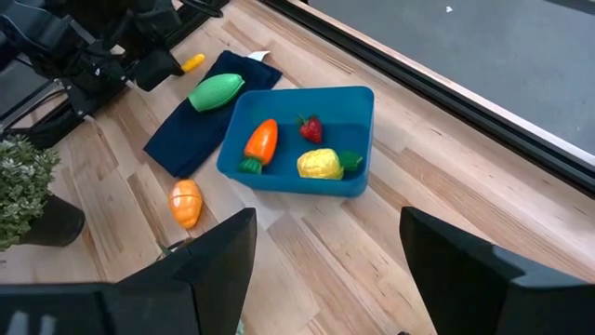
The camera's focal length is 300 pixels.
end effector tip to the small red berry at (311, 129) distance ... 12.0 inches.
sideways offset of the carrot at (262, 144) from fingertips ... Left: 2.6 inches.
TCP to the carrot at (262, 144) along tool axis ... 11.8 inches.
remaining stroke from the jaw tips to the lemon at (320, 165) ... 9.3 inches.
